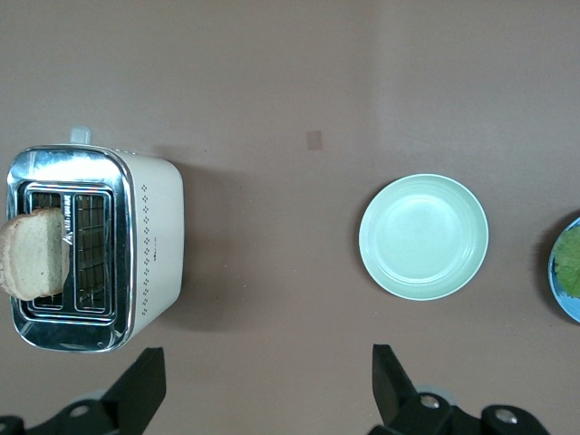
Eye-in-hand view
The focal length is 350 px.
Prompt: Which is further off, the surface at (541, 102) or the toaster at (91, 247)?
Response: the surface at (541, 102)

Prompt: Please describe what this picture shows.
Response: Two dark gripper fingers are visible at the bottom of an overhead view of a white and chrome toaster with a slice of bread in it, a pale green plate, and part of a blue dish holding something green and leafy.

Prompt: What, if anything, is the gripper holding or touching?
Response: Nothing

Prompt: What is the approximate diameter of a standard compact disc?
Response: A standard compact disc is about 12 centimetres in diameter.

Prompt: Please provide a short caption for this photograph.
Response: Toaster with bread beside plates

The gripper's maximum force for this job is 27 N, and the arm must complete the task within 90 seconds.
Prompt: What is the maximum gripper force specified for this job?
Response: The maximum gripper force specified is 27 N.

